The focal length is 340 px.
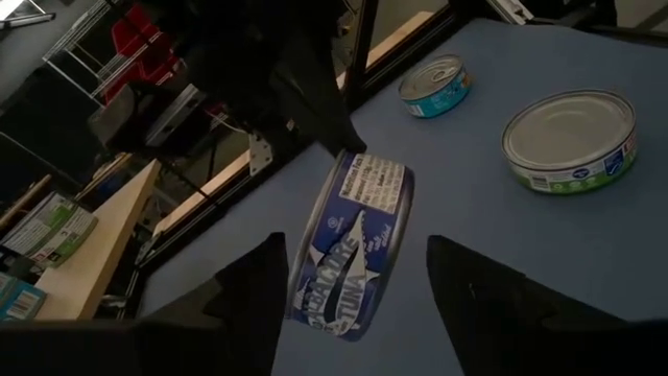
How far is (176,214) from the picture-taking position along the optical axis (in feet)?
2.325

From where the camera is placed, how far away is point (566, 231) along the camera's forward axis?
9.33 inches

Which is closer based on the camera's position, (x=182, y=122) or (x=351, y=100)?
(x=182, y=122)

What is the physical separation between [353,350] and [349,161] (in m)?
0.192

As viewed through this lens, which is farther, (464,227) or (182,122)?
(464,227)

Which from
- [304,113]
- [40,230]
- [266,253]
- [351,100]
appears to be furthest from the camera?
[351,100]

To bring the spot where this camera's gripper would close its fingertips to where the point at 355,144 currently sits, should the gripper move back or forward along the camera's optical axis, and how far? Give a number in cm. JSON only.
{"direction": "forward", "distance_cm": 4.7}

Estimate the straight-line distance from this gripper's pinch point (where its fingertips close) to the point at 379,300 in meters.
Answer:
0.034

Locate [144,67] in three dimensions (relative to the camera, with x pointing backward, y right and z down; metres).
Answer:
(-3.446, -1.972, -1.271)

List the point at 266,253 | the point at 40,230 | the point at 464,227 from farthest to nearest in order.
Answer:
1. the point at 40,230
2. the point at 464,227
3. the point at 266,253

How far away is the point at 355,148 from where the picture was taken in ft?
0.512

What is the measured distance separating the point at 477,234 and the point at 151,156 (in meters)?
0.245

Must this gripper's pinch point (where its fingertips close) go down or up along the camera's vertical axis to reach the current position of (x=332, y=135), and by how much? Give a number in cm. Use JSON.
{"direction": "up", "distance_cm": 4.4}

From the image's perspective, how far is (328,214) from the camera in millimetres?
133

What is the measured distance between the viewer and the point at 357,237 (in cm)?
13.0

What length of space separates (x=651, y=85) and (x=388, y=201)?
283mm

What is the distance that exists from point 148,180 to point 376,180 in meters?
0.434

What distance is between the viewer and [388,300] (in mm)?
287

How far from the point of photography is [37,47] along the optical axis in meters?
3.325

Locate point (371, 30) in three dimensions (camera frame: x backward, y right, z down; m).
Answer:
(-0.508, 0.053, -0.242)

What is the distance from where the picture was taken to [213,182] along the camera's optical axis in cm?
70.4

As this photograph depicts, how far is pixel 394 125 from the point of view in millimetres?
460

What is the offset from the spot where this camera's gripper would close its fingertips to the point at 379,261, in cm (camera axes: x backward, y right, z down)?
(-1.9, 0.6, 0.8)

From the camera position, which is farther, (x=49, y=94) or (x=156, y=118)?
(x=49, y=94)

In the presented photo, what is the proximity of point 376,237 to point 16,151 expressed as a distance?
4731 millimetres

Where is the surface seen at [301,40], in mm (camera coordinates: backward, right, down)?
(-154, -16, -69)

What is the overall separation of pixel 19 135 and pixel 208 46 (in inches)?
180.80
